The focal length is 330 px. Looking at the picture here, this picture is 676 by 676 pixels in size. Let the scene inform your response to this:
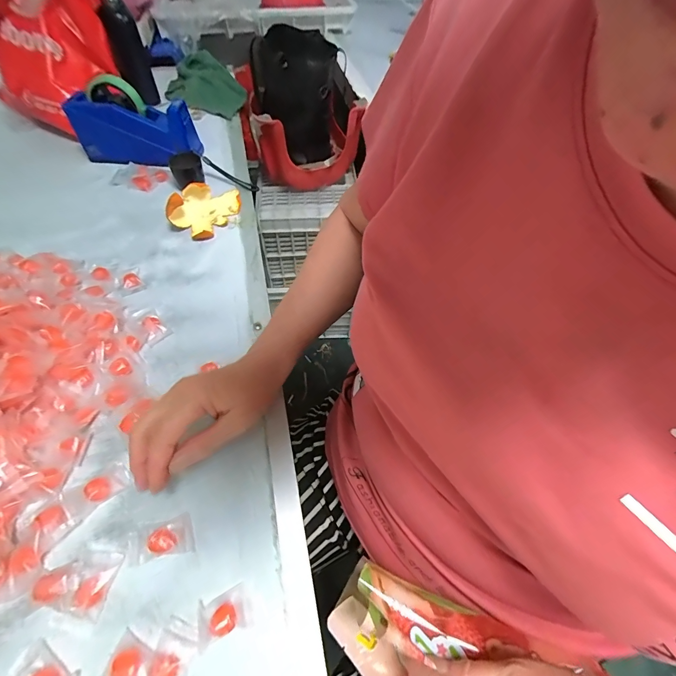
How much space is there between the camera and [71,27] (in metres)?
0.632

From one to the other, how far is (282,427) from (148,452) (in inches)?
5.05

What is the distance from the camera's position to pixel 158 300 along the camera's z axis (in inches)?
17.95

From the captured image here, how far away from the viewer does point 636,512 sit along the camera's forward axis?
0.148 meters

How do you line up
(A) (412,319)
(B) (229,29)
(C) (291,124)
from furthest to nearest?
(B) (229,29)
(C) (291,124)
(A) (412,319)

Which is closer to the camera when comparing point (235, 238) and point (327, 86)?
point (235, 238)

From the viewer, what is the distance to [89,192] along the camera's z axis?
584 mm

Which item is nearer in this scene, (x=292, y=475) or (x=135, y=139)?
(x=292, y=475)

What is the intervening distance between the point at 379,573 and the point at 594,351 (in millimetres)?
234

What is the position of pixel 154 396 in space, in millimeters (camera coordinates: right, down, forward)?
(-203, 65, 368)

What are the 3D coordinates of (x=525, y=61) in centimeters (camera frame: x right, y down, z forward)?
(8.4, -12.4, 15.0)

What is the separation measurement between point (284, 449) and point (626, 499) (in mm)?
277

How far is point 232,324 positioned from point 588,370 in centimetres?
40.1

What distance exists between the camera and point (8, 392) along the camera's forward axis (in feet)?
1.041

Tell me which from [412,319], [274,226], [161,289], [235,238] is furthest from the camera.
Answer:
[274,226]

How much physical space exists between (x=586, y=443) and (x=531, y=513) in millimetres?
48

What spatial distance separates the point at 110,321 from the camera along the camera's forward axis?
1.287ft

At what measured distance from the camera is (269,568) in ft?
0.973

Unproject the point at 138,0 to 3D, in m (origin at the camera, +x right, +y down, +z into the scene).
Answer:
(-0.587, -0.994, 0.982)

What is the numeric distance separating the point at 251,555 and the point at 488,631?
0.200 meters

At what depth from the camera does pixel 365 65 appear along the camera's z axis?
45.79 inches

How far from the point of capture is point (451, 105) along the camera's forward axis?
174 millimetres

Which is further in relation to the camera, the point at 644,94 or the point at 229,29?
the point at 229,29
